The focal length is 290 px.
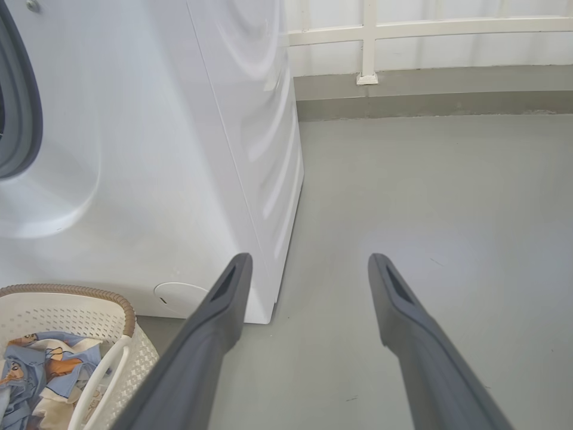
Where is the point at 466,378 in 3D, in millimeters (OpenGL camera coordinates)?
(38, -35, -60)

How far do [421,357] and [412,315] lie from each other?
1.2 centimetres

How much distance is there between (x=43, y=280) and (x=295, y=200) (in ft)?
1.46

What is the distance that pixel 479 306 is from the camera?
437mm

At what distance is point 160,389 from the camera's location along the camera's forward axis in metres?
0.06

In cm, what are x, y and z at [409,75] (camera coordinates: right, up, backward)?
(42.8, 48.6, -100.9)

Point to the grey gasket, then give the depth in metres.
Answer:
(19, 119), 0.264 metres

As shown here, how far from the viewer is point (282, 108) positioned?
19.41 inches

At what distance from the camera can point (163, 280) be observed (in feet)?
1.30

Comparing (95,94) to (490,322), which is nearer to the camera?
(95,94)

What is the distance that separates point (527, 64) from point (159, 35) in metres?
1.26

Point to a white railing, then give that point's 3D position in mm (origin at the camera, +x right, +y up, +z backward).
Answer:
(456, 23), at (487, 550, -812)

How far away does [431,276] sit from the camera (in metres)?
0.49

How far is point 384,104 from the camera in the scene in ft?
3.04

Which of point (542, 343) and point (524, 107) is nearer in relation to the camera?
point (542, 343)

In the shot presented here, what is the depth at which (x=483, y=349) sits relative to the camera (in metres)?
0.39

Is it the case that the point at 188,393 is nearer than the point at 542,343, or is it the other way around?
the point at 188,393

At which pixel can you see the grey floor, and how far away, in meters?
[486, 209], 0.584 meters

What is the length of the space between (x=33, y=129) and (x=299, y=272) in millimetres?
408

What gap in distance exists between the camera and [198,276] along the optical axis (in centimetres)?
37.3
